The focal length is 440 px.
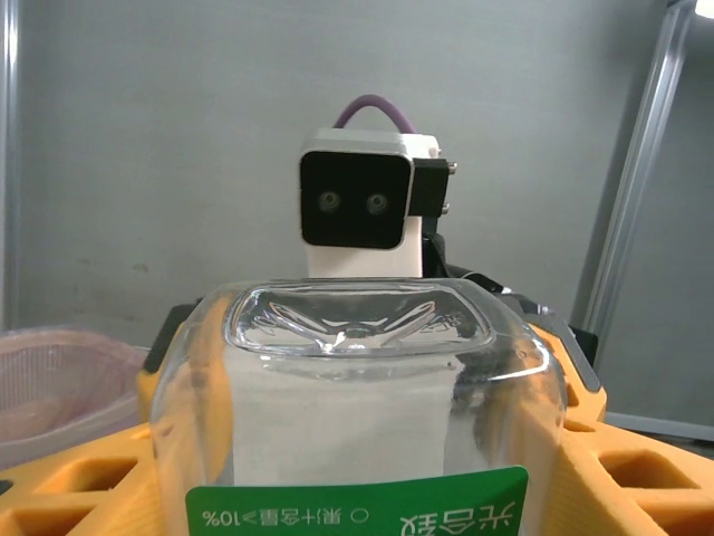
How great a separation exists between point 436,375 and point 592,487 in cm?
2.6

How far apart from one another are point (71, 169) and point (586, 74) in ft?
2.980

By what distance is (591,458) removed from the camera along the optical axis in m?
0.068

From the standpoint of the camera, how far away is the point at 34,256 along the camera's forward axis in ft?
2.626

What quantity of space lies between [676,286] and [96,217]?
1.062 metres

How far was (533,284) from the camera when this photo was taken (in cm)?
81.0

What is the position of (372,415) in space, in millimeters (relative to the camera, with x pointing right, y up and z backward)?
(3, -22, -65)

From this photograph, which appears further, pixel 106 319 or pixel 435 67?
pixel 106 319

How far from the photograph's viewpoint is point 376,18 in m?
0.726

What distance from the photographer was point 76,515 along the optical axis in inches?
2.29

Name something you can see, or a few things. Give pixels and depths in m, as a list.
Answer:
- bottle (357, 402): 0.065 m

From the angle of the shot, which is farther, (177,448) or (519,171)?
(519,171)

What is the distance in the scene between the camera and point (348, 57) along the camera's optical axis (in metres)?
0.738

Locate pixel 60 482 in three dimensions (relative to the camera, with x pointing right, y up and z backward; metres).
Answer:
(-0.046, -0.034, -0.068)

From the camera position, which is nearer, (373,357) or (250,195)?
(373,357)

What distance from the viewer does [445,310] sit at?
0.283ft

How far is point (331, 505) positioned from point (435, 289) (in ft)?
0.156

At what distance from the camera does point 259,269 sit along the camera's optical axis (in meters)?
0.808
